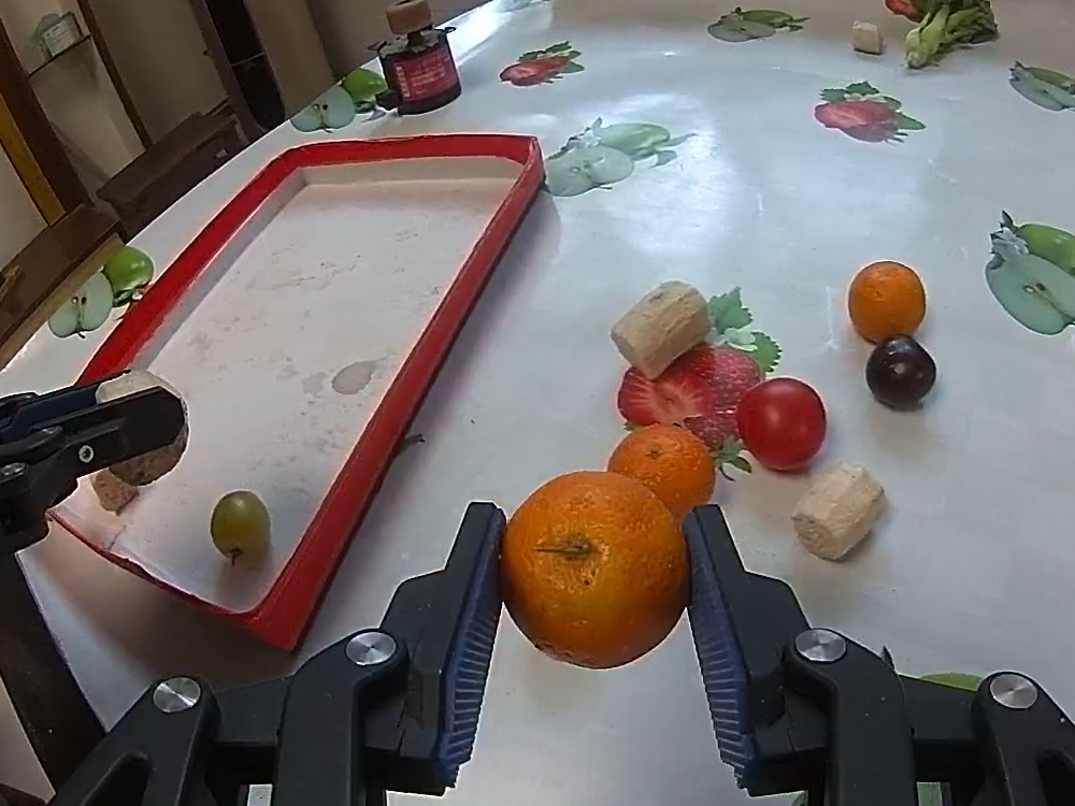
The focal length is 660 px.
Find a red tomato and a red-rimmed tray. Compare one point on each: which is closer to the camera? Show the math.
Red tomato: pixel (784, 425), depth ~ 21.9 cm
Red-rimmed tray: pixel (305, 322), depth ~ 33.0 cm
Depths: 21.9 < 33.0
Answer: red tomato
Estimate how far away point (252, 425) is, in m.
0.284
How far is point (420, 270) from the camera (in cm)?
34.4
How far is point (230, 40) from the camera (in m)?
1.636
